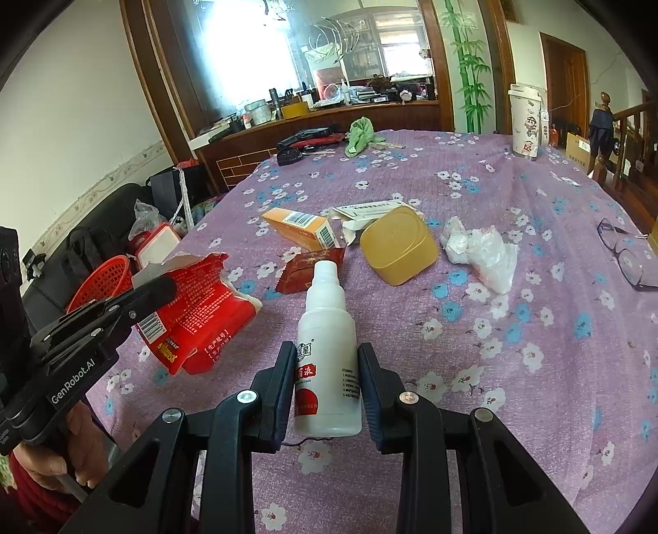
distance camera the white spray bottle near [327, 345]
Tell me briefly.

Somewhere near 108 millimeters.

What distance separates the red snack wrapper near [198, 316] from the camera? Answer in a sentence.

I'd estimate 157 millimeters.

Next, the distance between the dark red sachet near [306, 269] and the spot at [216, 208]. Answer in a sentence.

It's about 373 millimeters.

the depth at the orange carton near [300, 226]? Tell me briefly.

Roughly 266 millimeters.

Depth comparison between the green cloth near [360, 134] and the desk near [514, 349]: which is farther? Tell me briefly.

Looks like the green cloth.

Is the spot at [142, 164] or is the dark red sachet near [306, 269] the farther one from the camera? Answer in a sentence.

The spot at [142, 164] is farther.

